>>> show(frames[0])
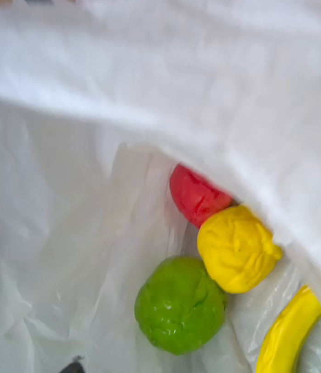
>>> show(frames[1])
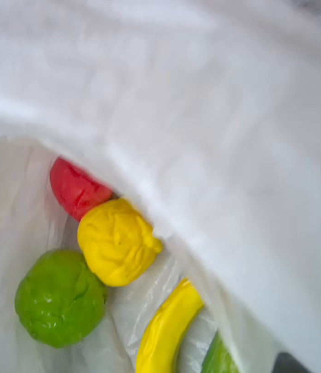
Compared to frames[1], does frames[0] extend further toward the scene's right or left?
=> left
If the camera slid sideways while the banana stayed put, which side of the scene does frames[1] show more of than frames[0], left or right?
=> right
